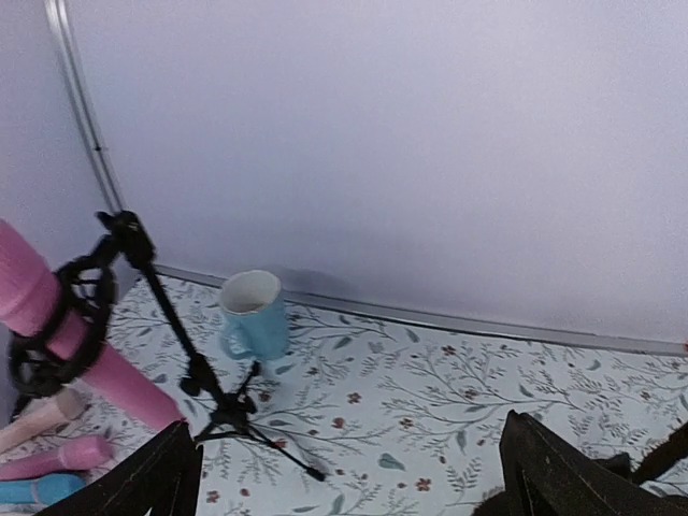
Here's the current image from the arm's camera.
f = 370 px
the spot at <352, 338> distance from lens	518 mm
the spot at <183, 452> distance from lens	84 mm
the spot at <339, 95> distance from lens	405 mm
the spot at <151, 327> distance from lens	566 mm
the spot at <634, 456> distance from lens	298 mm
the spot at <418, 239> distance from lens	487 mm
